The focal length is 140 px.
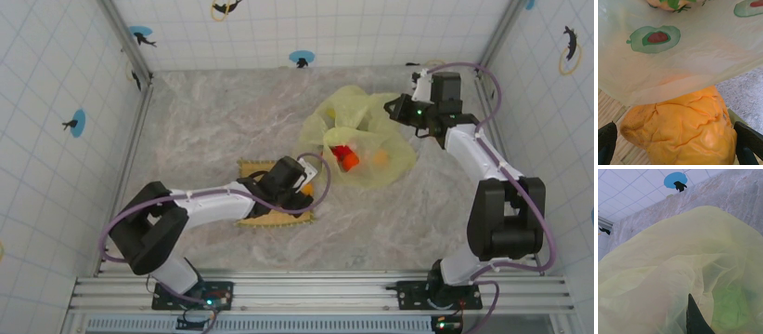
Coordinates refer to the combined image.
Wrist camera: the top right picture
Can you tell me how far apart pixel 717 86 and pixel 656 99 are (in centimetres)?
7.8

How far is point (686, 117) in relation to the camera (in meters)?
0.061

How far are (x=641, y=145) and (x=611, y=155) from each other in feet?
0.080

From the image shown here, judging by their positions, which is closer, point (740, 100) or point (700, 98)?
point (700, 98)

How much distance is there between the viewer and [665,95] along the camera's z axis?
0.069 meters

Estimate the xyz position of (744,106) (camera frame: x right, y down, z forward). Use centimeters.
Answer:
(5.8, 2.2, 12.6)

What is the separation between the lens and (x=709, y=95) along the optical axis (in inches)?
2.70

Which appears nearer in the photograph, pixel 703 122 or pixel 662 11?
pixel 703 122

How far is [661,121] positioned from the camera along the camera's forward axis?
0.064 meters

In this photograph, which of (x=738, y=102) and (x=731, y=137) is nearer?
(x=731, y=137)

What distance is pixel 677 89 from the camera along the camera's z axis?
6.8cm

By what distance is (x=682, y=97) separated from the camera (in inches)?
2.60

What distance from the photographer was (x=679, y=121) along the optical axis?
6.1 cm

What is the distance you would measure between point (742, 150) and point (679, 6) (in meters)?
0.129

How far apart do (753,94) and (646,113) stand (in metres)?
0.102

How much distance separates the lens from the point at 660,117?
6.5 centimetres

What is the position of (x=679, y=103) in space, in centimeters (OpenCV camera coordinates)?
(-0.1, 1.0, 6.5)
